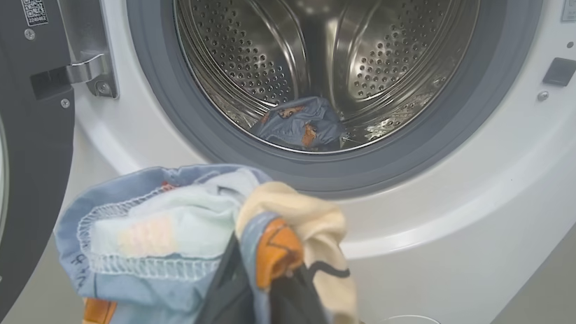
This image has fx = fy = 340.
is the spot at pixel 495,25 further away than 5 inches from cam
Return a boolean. true
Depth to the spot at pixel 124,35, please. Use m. 0.279 meters
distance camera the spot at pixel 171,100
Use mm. 314 millimeters
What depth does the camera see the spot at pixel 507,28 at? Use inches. 10.6 inches
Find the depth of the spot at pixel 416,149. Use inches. 13.1 inches
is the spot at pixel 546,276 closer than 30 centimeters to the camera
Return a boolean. false
